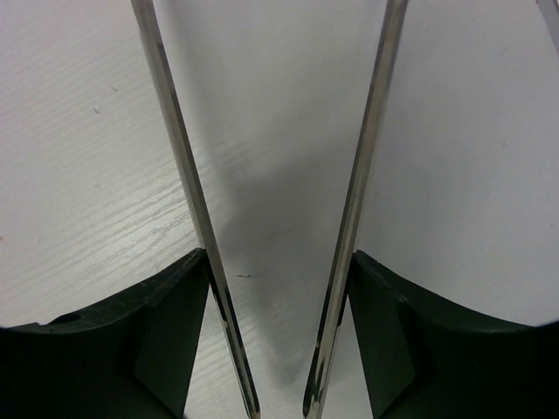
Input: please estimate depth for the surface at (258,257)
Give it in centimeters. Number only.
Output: 16.9
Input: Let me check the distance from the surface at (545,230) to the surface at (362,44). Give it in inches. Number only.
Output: 5.1
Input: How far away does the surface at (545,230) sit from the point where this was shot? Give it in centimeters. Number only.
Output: 17.1
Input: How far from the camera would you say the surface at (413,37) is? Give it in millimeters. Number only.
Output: 156
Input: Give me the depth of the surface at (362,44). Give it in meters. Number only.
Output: 0.156
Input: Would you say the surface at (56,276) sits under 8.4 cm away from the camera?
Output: no
